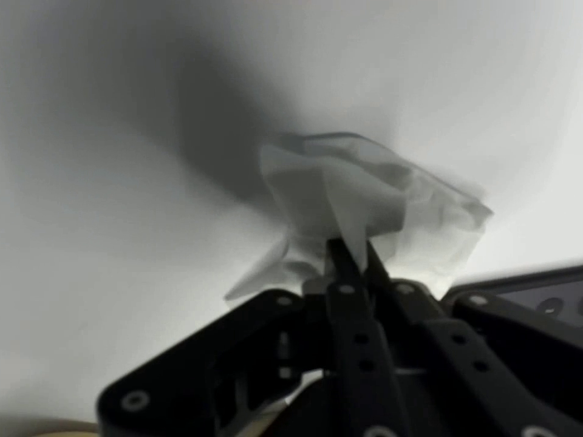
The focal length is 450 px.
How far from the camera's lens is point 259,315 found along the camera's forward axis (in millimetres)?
113

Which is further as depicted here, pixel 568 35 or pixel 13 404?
pixel 13 404

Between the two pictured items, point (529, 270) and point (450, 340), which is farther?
point (529, 270)

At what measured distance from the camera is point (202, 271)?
16.7 cm

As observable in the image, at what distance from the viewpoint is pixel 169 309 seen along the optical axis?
0.565ft

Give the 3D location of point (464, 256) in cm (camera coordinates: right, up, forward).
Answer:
(6.8, -1.5, 18.0)

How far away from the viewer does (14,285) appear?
0.504ft

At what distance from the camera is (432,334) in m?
0.101

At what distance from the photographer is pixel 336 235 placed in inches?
6.57

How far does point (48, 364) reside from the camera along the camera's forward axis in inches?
6.78

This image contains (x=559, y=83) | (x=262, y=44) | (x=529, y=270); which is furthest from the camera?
(x=529, y=270)

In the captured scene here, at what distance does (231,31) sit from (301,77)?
26 mm

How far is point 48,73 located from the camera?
0.414 ft

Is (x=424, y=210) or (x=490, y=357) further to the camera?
(x=424, y=210)

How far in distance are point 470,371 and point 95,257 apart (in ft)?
0.410

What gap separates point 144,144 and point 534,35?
0.132 metres

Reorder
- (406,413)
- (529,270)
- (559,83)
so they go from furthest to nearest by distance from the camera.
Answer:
(529,270), (559,83), (406,413)

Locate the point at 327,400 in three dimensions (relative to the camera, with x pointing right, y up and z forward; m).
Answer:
(0.007, -0.035, 0.087)

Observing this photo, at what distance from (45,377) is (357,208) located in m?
0.141

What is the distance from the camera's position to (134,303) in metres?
0.167

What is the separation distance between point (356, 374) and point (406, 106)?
99 millimetres

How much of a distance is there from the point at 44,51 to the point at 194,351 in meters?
0.095

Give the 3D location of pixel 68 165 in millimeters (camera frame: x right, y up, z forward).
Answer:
(-71, 17, 139)
